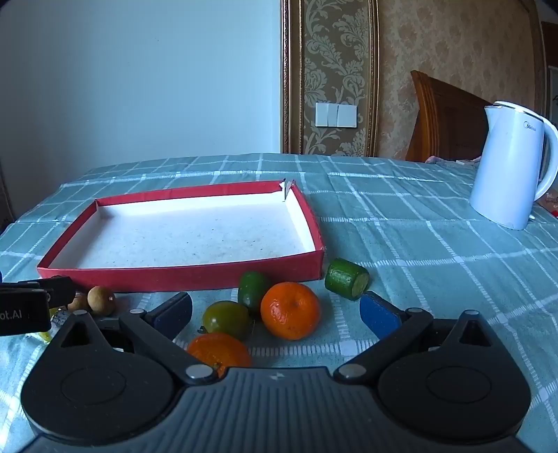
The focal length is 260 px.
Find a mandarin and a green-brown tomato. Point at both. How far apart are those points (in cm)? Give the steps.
Mandarin: pixel (290, 311), depth ≈ 17.3 cm
Green-brown tomato: pixel (226, 319), depth ≈ 17.0 cm
Gap across the image ≈ 4.4 cm
Depth gap = 17.3 - 17.0 = 0.3 cm
Distance = √(gap across the image² + depth gap²) = √(4.4² + 0.3²) = 4.4 cm
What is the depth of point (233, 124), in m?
0.858
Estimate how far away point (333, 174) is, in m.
0.530
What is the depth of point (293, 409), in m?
0.044
